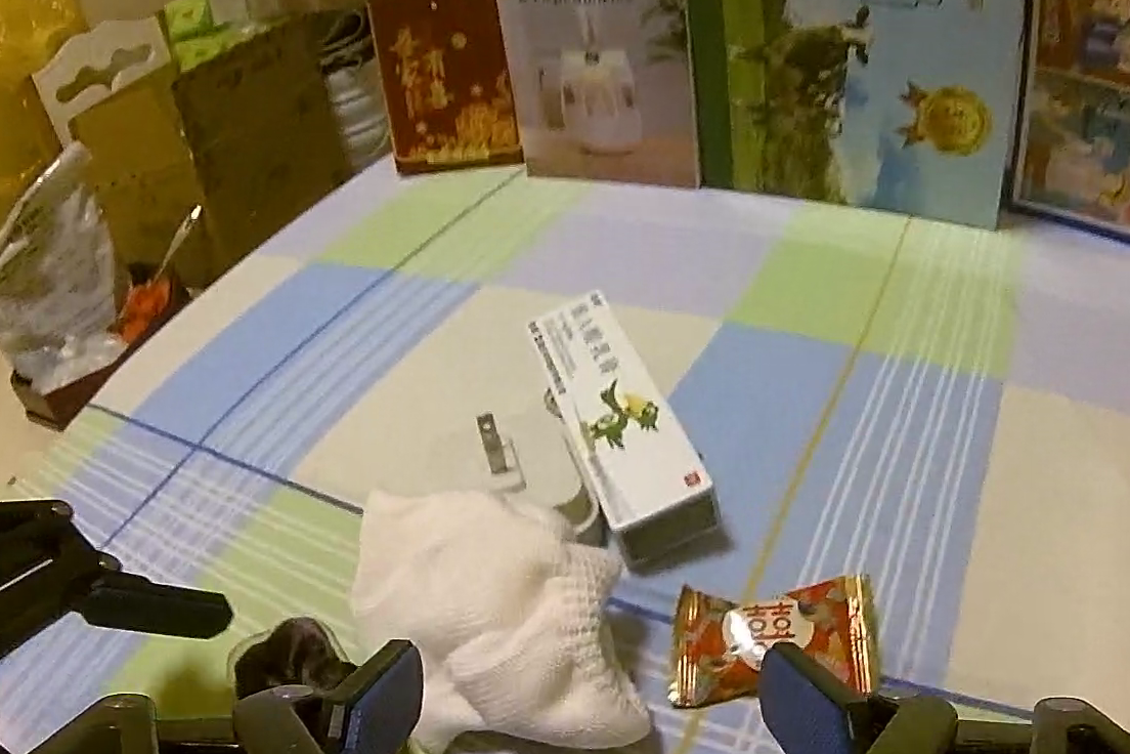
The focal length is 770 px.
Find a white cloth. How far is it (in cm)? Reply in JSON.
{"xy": [511, 615], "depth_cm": 22.1}
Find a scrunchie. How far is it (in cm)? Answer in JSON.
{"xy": [291, 651], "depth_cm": 22.5}
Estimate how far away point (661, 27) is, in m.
0.418
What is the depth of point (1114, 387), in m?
0.313
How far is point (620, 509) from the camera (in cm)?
26.2
